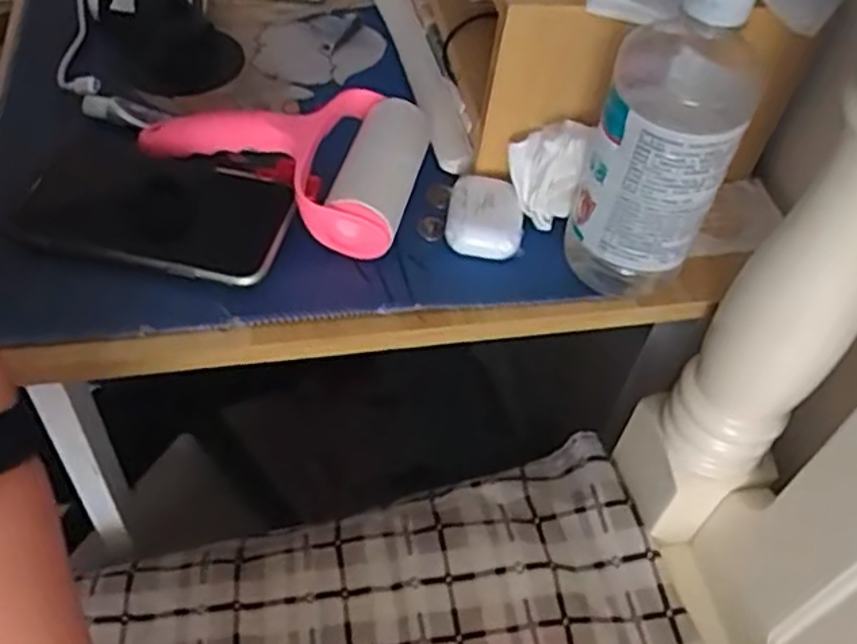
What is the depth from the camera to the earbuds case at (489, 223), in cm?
47.0
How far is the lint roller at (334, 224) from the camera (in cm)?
47.9
